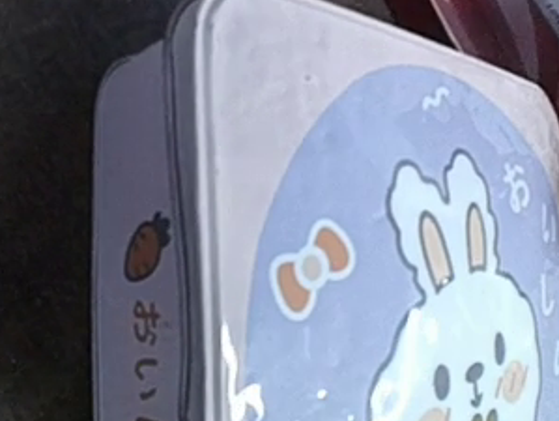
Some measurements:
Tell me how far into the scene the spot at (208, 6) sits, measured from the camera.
133 mm.

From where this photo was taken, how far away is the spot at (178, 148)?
128 mm.

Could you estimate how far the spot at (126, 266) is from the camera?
143 mm.

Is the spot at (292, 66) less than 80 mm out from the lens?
No.

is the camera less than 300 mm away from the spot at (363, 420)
Yes.

